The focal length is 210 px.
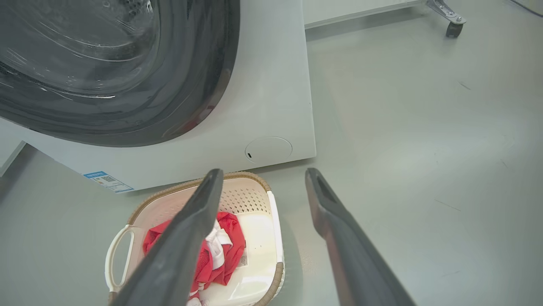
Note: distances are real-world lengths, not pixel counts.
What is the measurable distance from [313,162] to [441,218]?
0.287 meters

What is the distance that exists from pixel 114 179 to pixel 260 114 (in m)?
0.428

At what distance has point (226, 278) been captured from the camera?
0.421 meters

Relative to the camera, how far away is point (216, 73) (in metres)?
0.307

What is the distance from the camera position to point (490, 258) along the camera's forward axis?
342mm

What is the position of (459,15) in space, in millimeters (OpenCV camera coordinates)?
(630, -514, 670)

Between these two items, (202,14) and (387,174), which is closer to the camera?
(202,14)

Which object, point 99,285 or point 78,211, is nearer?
point 99,285

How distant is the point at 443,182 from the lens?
43.7 cm

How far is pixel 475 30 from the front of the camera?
0.695 metres

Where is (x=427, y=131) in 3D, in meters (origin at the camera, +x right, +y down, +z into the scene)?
(0.387, -0.092, 0.514)

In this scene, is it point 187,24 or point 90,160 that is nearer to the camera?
point 187,24

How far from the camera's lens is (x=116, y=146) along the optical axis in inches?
16.19

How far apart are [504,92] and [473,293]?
0.535 meters

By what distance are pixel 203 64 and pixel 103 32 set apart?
0.176 m

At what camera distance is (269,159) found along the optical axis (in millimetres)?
513

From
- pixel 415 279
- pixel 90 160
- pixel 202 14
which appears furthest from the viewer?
pixel 90 160

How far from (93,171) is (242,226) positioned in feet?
1.291

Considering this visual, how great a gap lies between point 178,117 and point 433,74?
724mm

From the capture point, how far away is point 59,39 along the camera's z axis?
0.312m

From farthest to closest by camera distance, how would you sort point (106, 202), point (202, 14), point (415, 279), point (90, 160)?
1. point (106, 202)
2. point (90, 160)
3. point (415, 279)
4. point (202, 14)

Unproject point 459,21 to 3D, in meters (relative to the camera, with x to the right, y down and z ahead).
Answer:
(0.619, -0.484, 0.658)

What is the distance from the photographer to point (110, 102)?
0.347 m
